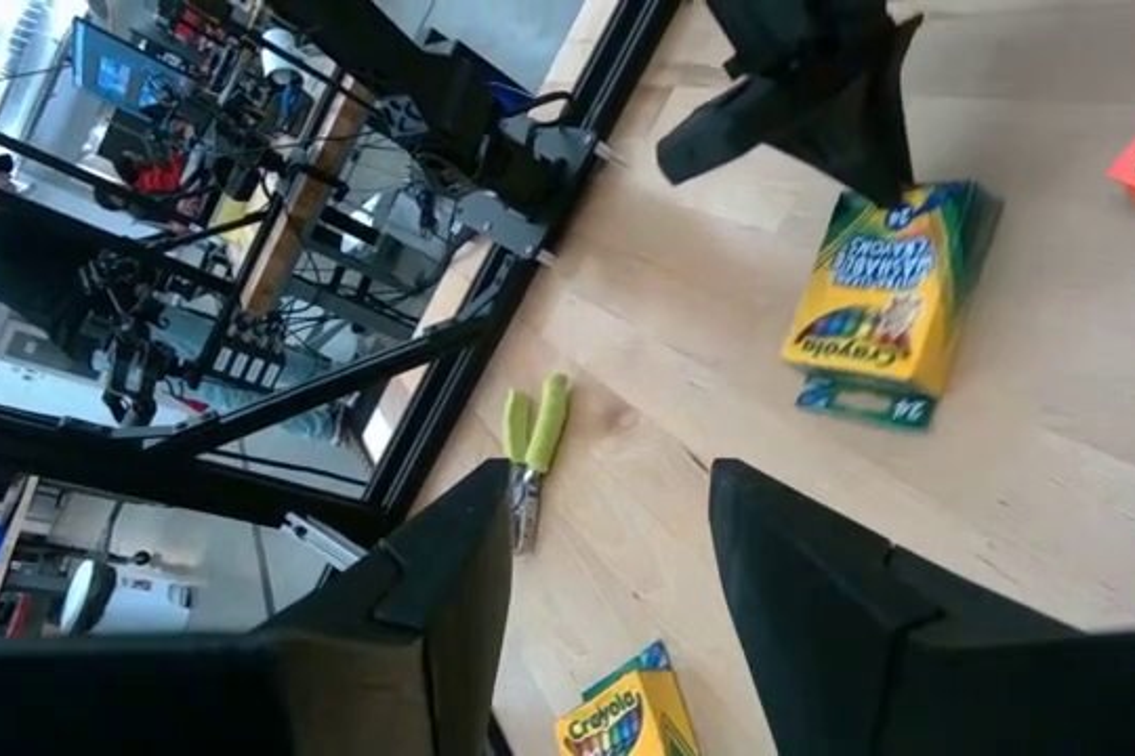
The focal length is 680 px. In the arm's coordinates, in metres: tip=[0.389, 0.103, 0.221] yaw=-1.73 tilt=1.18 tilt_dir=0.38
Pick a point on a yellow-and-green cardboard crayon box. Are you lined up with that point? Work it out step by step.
Yellow-and-green cardboard crayon box: at (631, 723)
Where the gripper would land if lowered straight down: (1123, 652)
Offset right in the image ~ -0.210 m
Offset up in the image ~ -0.010 m
Image right, in the arm's axes = (cos(yaw), sin(yaw)) = (cos(-1.73), sin(-1.73)) = (-0.159, -0.987)
Image up, in the arm's axes = (-sin(yaw), cos(yaw)) = (0.987, -0.159)
Move = offset right * image right + offset up * image up = -0.210 * (-0.159, -0.987) + (-0.010) * (0.987, -0.159) = (0.024, 0.209) m
Target = tip + move = (0.389, 0.103) + (0.024, 0.209) = (0.413, 0.312) m
Distance to move = sqrt(0.024**2 + 0.209**2) = 0.210 m
Lined up (within 0.02 m)? 0.210 >= 0.02, so no
